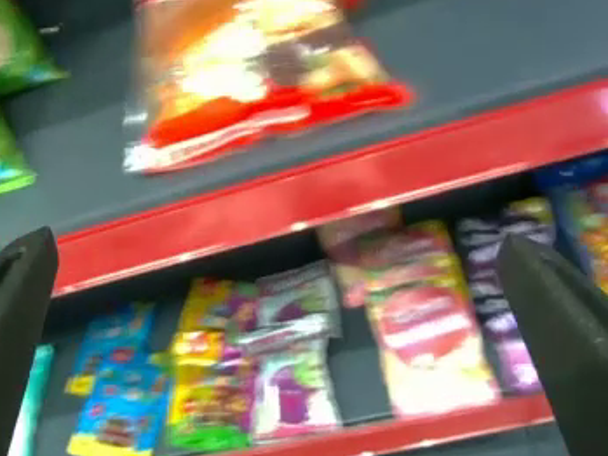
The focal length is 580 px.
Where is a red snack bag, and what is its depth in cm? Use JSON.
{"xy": [256, 65], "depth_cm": 36.4}
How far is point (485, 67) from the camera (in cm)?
36.1
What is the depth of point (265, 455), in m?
0.70
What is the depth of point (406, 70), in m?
0.38
